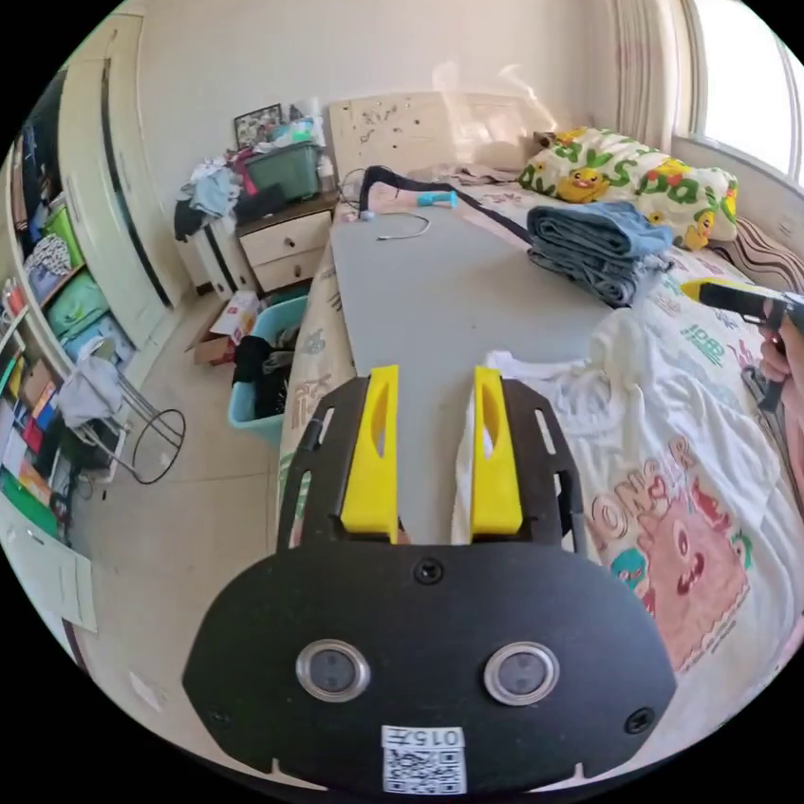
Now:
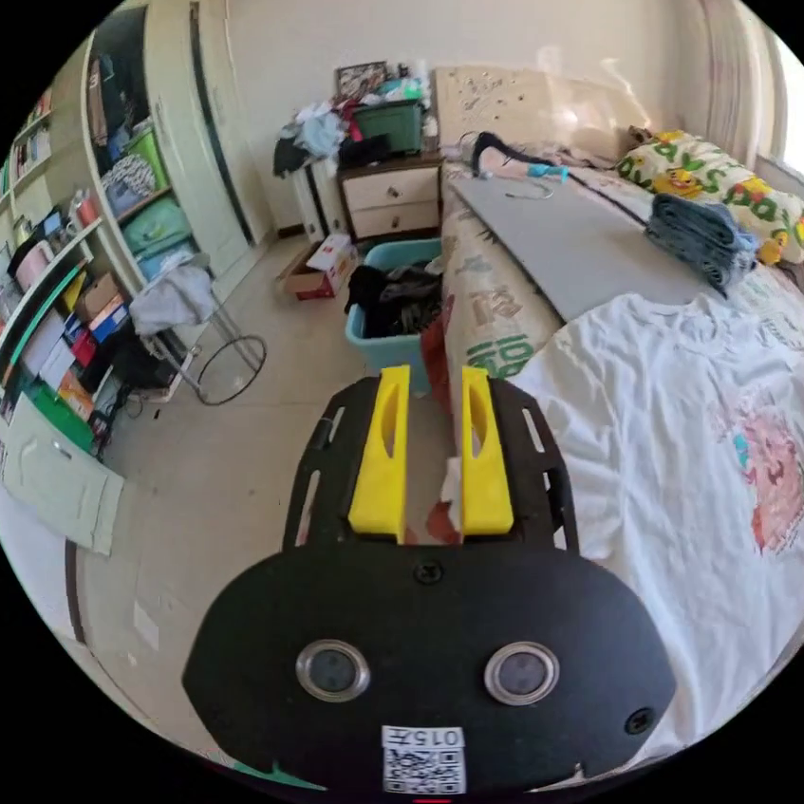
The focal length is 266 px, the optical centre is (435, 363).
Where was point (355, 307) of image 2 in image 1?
[238, 385]
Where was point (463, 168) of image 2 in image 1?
[352, 209]
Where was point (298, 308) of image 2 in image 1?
[211, 376]
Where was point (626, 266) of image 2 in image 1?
[484, 311]
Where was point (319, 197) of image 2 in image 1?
[222, 256]
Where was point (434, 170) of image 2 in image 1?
[326, 214]
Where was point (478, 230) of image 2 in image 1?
[331, 293]
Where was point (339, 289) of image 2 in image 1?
hidden
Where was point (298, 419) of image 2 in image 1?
[216, 495]
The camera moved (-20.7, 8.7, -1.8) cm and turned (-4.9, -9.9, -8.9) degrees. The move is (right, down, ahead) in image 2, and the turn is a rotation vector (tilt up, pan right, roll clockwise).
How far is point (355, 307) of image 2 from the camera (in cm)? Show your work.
Same point in image 1: (238, 385)
Lens distortion: too large to triangulate
Depth by eye ≈ 73.0 cm
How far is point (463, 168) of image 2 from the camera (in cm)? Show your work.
Same point in image 1: (352, 209)
Lens distortion: too large to triangulate
Depth by eye ≈ 102.4 cm
